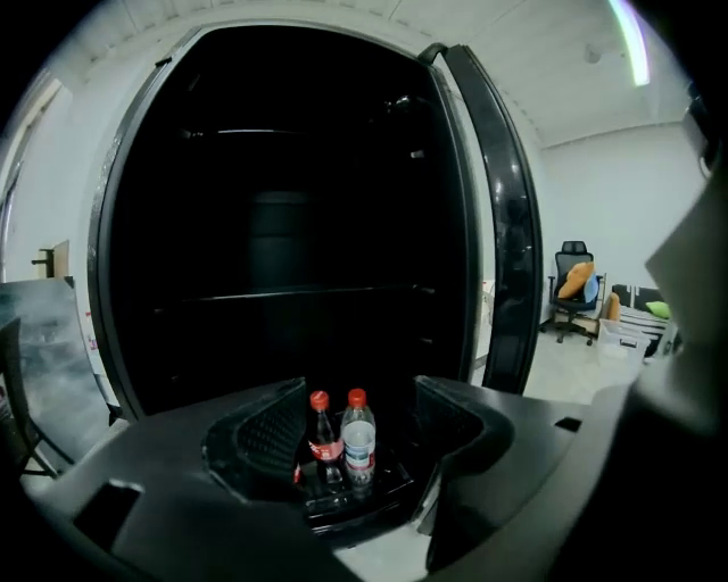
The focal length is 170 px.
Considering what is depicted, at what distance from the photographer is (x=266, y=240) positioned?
14.44 inches

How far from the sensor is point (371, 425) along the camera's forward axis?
11.03 inches

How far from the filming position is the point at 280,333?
398mm

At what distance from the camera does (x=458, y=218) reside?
16.9 cm

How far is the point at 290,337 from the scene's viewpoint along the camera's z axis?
0.408m

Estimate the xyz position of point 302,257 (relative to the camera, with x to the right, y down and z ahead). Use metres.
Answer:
(-0.147, -0.086, 0.397)

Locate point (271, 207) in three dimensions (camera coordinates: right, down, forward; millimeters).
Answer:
(-222, -208, 361)

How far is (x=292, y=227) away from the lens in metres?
0.386

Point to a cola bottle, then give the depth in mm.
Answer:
(323,440), 251 mm

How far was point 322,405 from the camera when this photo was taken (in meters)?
0.249

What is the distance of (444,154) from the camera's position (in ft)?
0.545

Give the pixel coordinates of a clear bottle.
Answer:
(357, 442)
